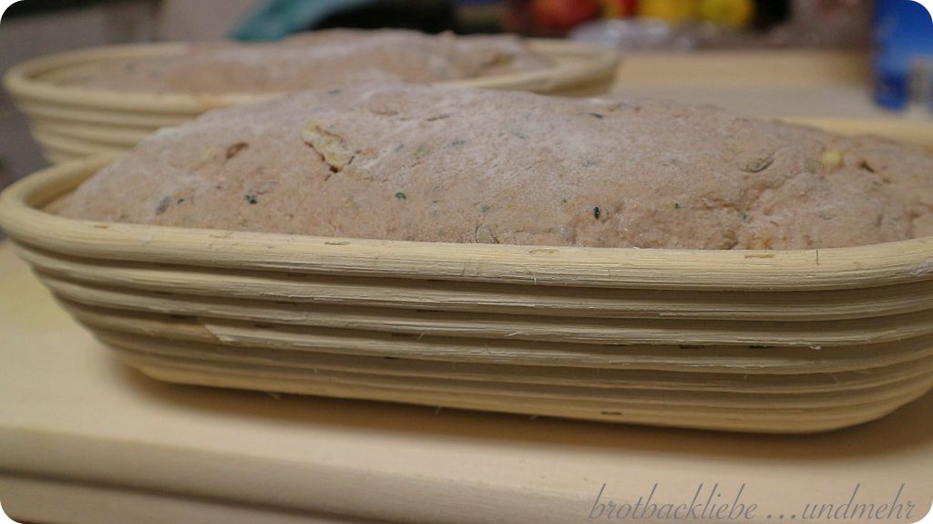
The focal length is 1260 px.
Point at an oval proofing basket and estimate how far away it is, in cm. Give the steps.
Pixel: (144, 115)
Edge pixels: (17, 106), (615, 68)
Size in the image = sqrt((615 - 17)^2 + (106 - 68)^2) = 599 px
True size ≈ 27.8 cm
Distance from the camera = focal length * true size / size in the image = 1260 * 27.8 / 599 = 58.5 cm
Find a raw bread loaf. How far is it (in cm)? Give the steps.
Pixel: (318, 64)
Edge pixels: (68, 82), (542, 56)
Size in the image = sqrt((542 - 68)^2 + (82 - 56)^2) = 475 px
True size ≈ 22.7 cm
Distance from the camera = focal length * true size / size in the image = 1260 * 22.7 / 475 = 60.2 cm
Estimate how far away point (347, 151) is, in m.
0.44
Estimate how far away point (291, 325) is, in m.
0.41
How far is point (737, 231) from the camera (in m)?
0.41
